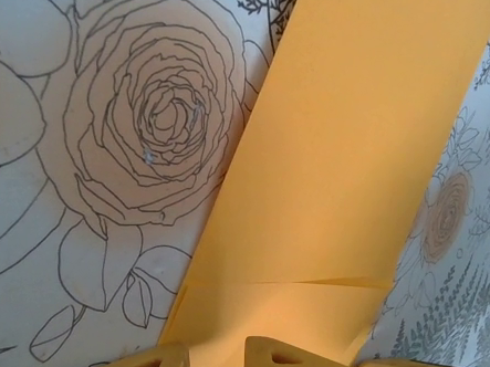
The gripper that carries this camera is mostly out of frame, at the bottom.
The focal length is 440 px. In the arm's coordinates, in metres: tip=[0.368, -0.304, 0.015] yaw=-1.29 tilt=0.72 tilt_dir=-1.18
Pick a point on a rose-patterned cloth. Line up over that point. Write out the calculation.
Rose-patterned cloth: pixel (60, 84)
Where the gripper would land: (203, 350)
Gap right in the picture ≈ -0.024 m
Gap up in the picture ≈ 0.059 m
Picture right, in the arm's axes = (cos(yaw), sin(yaw)) = (cos(-1.29), sin(-1.29)) = (0.277, -0.961)
Picture up, in the arm's axes = (-sin(yaw), cos(yaw)) = (0.961, 0.277)
Move = gap right × picture right + gap up × picture up = -0.024 × (0.277, -0.961) + 0.059 × (0.961, 0.277) = (0.050, 0.039) m
Target = tip + move = (0.368, -0.304) + (0.050, 0.039) = (0.418, -0.265) m
Distance to move = √(0.050² + 0.039²) = 0.063 m
Already lined up (within 0.02 m)? 0.063 ≥ 0.02, so no
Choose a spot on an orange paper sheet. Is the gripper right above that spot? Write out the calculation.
Orange paper sheet: pixel (396, 12)
Where the gripper would land: (203, 350)
Gap right in the picture ≈ 0.064 m
Gap up in the picture ≈ 0.069 m
Picture right, in the arm's axes = (cos(yaw), sin(yaw)) = (cos(-1.29), sin(-1.29)) = (0.277, -0.961)
Picture up, in the arm's axes = (-sin(yaw), cos(yaw)) = (0.961, 0.277)
Move = gap right × picture right + gap up × picture up = 0.064 × (0.277, -0.961) + 0.069 × (0.961, 0.277) = (0.084, -0.042) m
Target = tip + move = (0.368, -0.304) + (0.084, -0.042) = (0.452, -0.346) m
Distance to move = √(0.084² + (-0.042)²) = 0.094 m
Lined up (within 0.02 m)? 0.094 ≥ 0.02, so no
